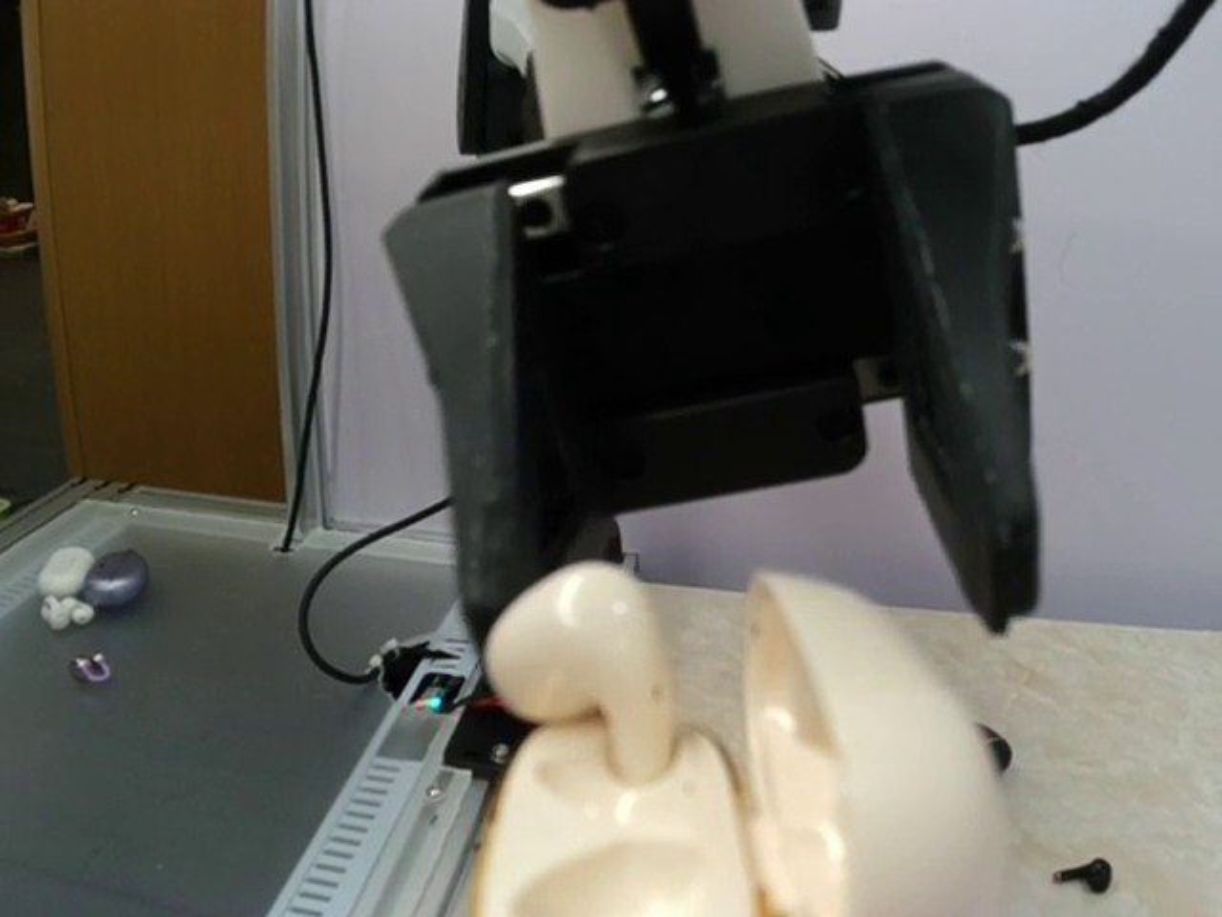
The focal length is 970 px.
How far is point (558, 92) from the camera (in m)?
0.167
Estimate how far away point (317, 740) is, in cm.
57.5
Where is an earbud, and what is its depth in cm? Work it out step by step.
Position in the image: (575, 650)
Endpoints: (511, 606), (673, 707)
Span in pixels = √((673 - 511)² + (707 - 606)²) = 191 px
Real span ≈ 2.0 cm
Depth = focal length × real span / span in pixels = 970 × 2.0 / 191 = 10.2 cm
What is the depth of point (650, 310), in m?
0.166
